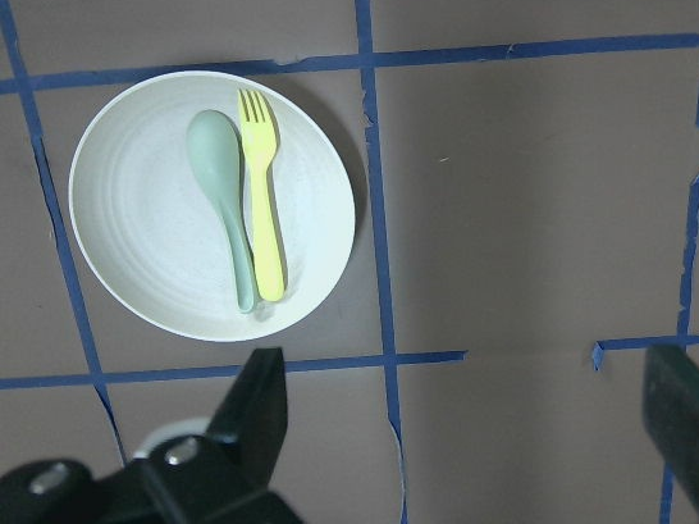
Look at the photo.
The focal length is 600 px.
Left or right: which way must the jaws travel to line up with the plate seen at (151, 238)? Tell me briefly.
The answer is left.
Tool tip moves 62 cm along its heading. Still short of the plate seen at (151, 238) afterwards? (yes/no)
No
